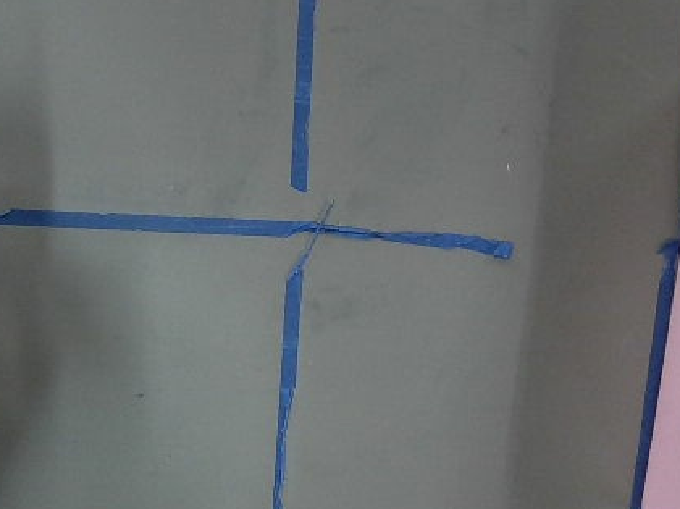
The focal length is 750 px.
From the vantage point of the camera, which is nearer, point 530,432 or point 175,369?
point 175,369

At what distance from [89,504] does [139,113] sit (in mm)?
248

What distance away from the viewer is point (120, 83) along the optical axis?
0.438m

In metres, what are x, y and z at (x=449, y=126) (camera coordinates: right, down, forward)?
(0.066, -0.077, 0.463)

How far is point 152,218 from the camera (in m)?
0.449

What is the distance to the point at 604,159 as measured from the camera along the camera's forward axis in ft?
1.560

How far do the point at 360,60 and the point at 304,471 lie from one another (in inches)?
10.16

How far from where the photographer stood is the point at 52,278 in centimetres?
44.6

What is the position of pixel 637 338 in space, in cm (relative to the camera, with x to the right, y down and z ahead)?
(19.0, 5.4, 49.2)

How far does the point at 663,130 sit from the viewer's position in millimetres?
478

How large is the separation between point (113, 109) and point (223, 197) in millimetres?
83

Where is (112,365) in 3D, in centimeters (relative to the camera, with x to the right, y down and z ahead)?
(-14.1, 6.9, 45.6)

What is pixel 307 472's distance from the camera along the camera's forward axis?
0.478 metres

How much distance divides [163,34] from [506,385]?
0.302 meters

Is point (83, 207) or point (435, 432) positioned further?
point (435, 432)

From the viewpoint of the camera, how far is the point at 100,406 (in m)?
0.458

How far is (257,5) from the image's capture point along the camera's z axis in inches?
17.37

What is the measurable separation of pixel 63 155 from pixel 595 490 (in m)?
0.400

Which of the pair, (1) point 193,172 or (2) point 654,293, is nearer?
(1) point 193,172

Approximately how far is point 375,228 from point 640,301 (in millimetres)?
176

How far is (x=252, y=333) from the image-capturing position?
1.521ft
